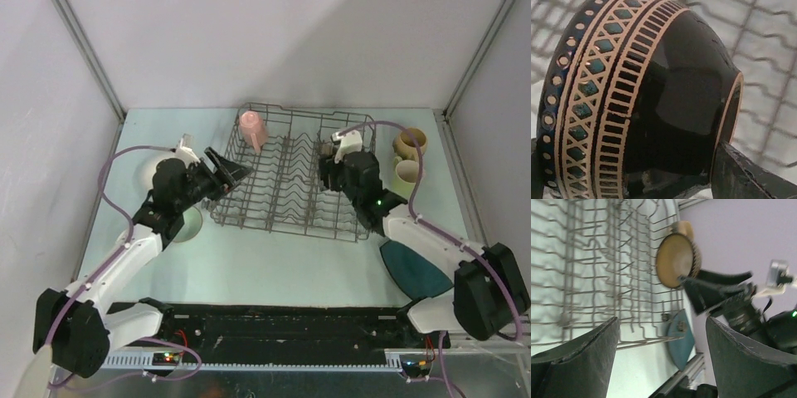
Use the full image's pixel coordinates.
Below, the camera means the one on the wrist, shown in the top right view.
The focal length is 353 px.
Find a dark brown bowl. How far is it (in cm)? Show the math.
Pixel: (640, 100)
Edges: (546, 75), (719, 141)
Size in the image = √((719 - 546)² + (141 - 75)²) = 185 px
Actual size ≈ 6.8 cm
Distance from the camera = focal length · actual size / size in the image = 353 · 6.8 / 185 = 13.0 cm
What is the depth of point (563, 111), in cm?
12.0
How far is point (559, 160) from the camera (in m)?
0.125
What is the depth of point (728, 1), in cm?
36.8
